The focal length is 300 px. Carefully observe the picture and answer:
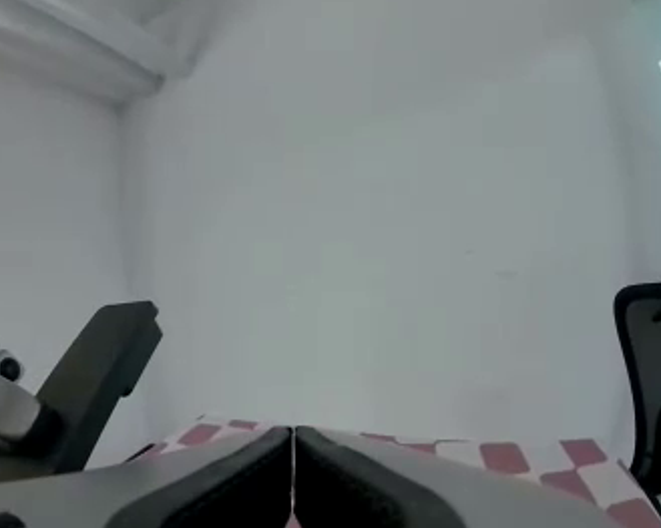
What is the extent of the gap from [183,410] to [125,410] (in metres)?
0.323

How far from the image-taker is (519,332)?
89.4 centimetres

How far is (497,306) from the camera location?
2.985ft

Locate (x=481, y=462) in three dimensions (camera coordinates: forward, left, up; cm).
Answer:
(39.4, -23.6, -29.6)

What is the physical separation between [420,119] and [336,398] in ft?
3.330

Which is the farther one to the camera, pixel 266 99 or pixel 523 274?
pixel 266 99

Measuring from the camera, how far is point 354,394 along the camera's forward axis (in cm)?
106.0

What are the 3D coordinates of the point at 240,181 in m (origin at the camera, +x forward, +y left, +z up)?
(1.145, 0.349, 0.326)

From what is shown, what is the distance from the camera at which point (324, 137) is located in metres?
1.038

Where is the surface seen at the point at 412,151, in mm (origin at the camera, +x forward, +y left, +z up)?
(957, -269, 362)

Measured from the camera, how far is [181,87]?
3.973 ft

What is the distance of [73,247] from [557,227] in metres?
1.856

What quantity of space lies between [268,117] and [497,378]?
48.33 inches

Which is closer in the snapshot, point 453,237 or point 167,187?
point 453,237

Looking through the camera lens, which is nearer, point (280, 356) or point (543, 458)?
point (543, 458)

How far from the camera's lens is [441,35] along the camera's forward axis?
35.19 inches

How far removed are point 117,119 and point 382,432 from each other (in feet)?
6.459

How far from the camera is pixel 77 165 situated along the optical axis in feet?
3.660

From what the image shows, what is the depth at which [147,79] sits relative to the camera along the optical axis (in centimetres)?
121.2

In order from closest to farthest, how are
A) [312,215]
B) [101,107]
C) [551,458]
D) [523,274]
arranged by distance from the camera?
[551,458] → [523,274] → [312,215] → [101,107]

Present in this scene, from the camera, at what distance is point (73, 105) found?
1.072m

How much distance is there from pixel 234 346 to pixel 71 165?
44.41 inches

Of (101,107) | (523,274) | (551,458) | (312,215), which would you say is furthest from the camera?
(101,107)
